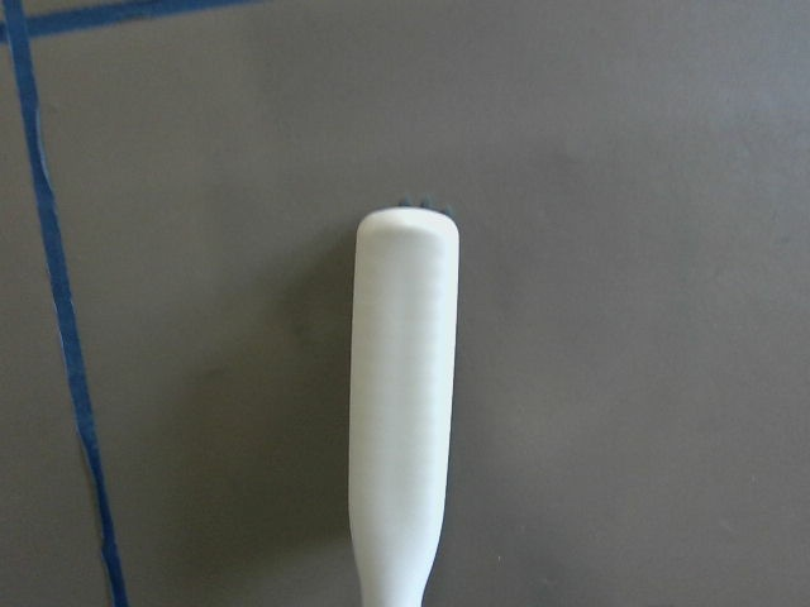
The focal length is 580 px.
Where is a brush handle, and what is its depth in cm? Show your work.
Position in the image: (406, 264)
Opposite edges: (351, 405), (449, 410)
Apparent size = sqrt((449 - 351)^2 + (410 - 405)^2) = 98 px
Actual size: about 4.1 cm
Depth = focal length * actual size / apparent size = 580 * 4.1 / 98 = 24.3 cm
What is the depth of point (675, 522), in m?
0.287
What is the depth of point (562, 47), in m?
0.262
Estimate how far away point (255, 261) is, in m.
0.283
